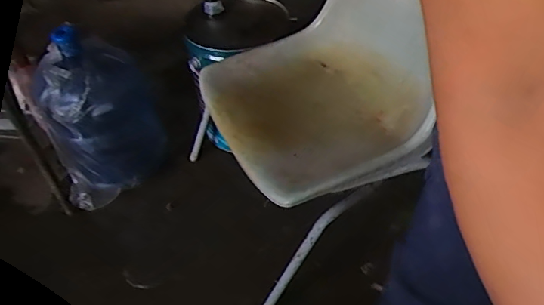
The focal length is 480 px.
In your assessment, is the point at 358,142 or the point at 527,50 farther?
the point at 358,142

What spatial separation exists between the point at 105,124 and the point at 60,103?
113 millimetres

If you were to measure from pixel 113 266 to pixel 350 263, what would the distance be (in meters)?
0.595

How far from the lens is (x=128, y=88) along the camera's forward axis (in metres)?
1.310

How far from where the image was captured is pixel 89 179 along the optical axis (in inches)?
49.29

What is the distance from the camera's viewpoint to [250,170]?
949 mm

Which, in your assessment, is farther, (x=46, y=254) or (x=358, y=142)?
(x=46, y=254)

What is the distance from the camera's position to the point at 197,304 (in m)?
1.179

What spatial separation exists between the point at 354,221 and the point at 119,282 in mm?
596

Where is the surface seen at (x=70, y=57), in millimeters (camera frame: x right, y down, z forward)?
(-470, -221, 1120)

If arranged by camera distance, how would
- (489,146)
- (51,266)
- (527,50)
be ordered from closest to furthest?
1. (527,50)
2. (489,146)
3. (51,266)

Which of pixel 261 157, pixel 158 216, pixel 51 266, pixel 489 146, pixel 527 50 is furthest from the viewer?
pixel 158 216

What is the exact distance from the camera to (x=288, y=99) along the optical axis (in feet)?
3.602

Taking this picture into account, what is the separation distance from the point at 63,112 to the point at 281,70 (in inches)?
20.22

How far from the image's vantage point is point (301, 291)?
1.177 meters

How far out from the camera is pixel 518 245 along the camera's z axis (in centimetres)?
26.0

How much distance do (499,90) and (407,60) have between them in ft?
2.843

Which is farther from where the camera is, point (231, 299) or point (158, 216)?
point (158, 216)

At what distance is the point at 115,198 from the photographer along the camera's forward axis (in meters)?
1.327

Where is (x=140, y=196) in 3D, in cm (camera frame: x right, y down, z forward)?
(-37.2, 12.6, 136.3)

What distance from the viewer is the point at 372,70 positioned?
110.7cm

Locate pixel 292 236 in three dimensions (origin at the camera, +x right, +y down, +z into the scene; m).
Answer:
(0.053, 0.214, 1.218)

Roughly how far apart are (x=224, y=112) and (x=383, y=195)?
1.472 feet
